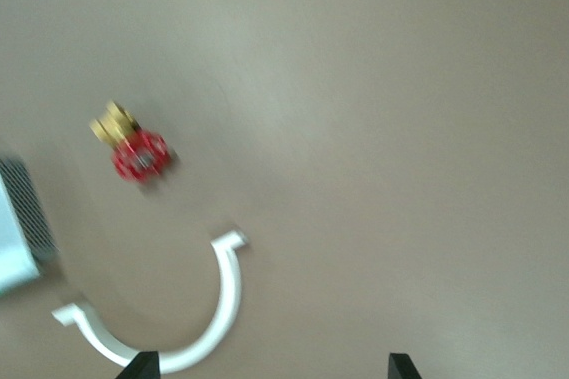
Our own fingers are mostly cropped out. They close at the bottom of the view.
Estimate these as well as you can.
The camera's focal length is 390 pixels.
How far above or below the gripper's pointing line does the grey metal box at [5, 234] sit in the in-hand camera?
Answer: up by 1.5 in
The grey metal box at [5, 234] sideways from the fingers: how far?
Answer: left by 10.4 in
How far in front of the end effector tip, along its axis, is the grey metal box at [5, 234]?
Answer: about 7.9 in
